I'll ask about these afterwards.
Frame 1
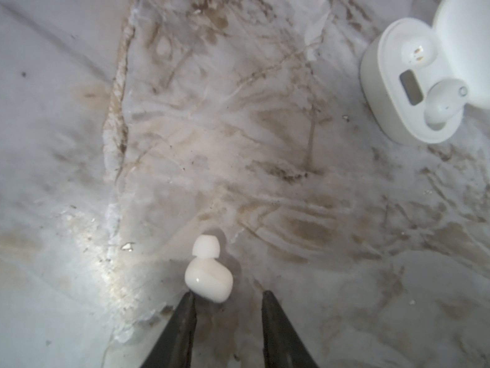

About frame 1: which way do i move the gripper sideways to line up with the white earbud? right
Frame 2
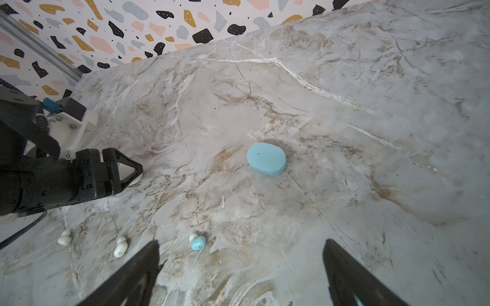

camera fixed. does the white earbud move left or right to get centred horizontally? right
